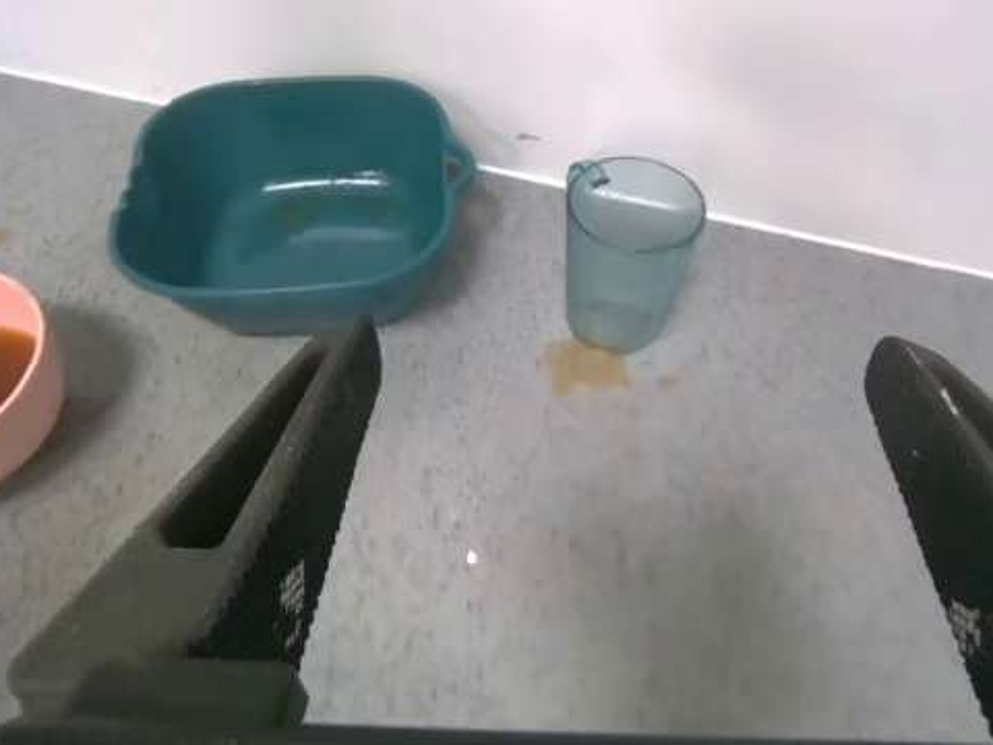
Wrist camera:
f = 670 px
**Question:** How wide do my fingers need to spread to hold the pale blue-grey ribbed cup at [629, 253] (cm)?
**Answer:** approximately 7.7 cm

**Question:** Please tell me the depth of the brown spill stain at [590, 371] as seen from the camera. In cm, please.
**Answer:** approximately 46.3 cm

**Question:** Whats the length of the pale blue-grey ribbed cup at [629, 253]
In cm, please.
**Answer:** approximately 12.8 cm

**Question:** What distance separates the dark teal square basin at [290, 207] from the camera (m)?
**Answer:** approximately 0.528 m

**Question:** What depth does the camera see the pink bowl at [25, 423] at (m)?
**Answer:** approximately 0.359 m

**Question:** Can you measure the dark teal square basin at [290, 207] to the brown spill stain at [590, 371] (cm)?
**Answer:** approximately 27.6 cm

